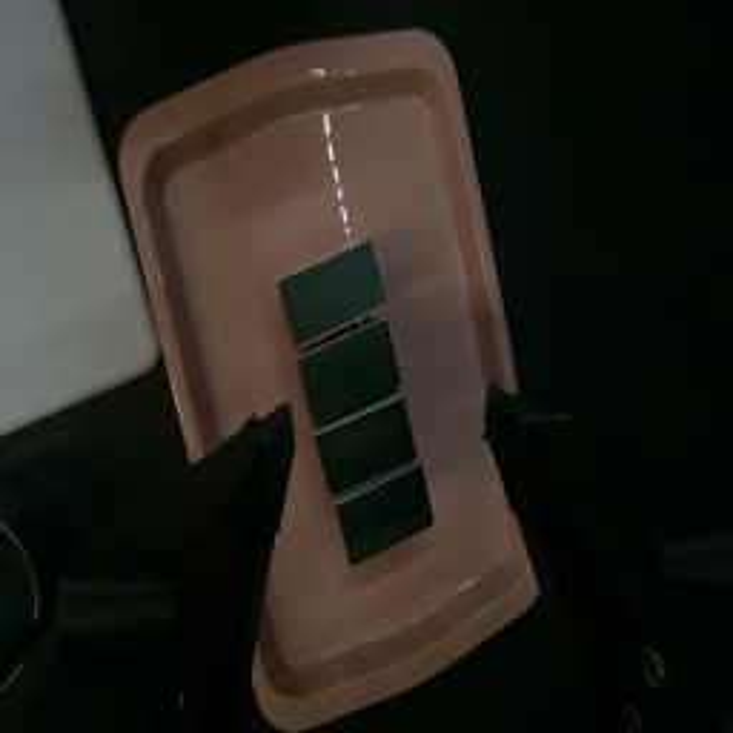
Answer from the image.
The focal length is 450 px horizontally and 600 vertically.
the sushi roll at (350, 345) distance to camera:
183 millimetres
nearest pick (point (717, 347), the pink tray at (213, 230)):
The pink tray at (213, 230)
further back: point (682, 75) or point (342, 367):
Point (682, 75)
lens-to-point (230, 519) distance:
90 millimetres
